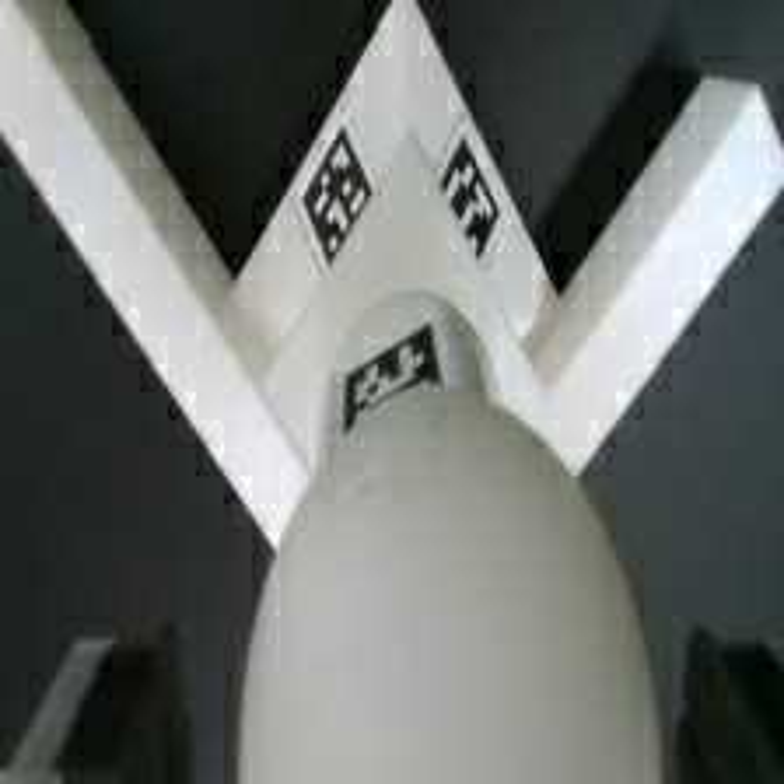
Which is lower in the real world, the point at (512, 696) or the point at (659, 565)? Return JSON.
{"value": "point at (659, 565)"}
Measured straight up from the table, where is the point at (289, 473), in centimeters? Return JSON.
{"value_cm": 2.9}
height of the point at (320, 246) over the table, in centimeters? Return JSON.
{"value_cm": 1.7}
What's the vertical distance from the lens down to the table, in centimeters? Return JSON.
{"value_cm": 20.2}
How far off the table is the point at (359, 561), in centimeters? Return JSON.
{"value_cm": 14.3}
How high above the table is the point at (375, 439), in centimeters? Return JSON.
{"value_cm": 13.2}
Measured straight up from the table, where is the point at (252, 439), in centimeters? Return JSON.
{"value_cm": 3.0}
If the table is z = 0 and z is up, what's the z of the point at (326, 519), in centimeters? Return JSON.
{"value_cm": 13.7}
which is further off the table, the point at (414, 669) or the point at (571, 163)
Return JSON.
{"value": "point at (414, 669)"}
